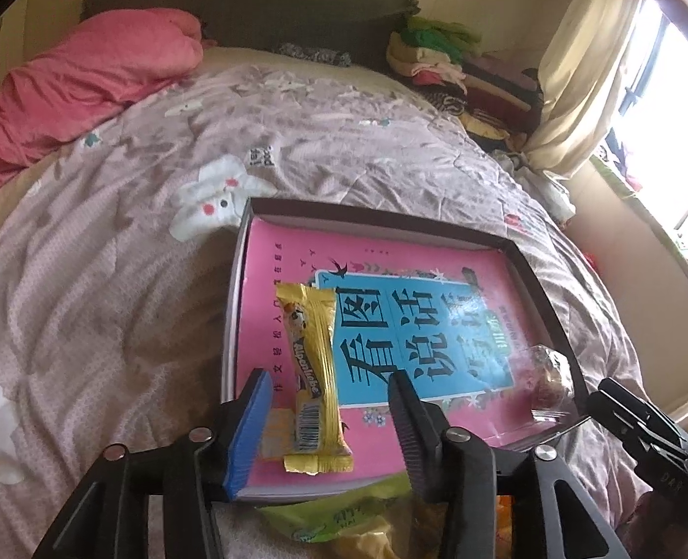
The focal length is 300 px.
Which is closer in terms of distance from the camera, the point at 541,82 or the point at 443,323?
the point at 443,323

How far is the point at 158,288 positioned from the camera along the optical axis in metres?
0.19

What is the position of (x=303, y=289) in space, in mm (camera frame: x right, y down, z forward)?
(-26, 6, 198)

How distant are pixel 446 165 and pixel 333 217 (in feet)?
1.29

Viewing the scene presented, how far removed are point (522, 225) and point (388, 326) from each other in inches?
15.34

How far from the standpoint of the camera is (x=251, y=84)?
60.5 centimetres

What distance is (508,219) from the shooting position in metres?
0.46

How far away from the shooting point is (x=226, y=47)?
1231 mm

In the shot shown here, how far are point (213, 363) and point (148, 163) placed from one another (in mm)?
282

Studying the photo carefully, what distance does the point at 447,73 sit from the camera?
1.30 metres

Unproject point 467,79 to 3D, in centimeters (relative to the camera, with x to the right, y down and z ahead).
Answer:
(70.8, -114.5, 134.9)

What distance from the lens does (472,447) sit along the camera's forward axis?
0.06 metres

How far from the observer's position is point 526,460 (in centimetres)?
6.1

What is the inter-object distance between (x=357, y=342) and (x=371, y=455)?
0.270 feet

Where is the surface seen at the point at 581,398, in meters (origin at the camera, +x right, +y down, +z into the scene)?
(0.229, 0.107, 0.206)

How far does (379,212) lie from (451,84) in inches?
60.85

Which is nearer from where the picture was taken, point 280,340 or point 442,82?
point 280,340

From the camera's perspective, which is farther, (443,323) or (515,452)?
(443,323)

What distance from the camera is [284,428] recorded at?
6.33 inches

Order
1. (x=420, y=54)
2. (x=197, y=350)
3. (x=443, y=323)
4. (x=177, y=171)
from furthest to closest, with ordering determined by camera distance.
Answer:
(x=420, y=54)
(x=177, y=171)
(x=443, y=323)
(x=197, y=350)

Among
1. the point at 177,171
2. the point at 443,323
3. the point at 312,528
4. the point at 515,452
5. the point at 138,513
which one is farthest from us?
the point at 177,171

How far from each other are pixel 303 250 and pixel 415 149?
0.43 meters

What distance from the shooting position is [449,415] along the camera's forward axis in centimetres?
19.2
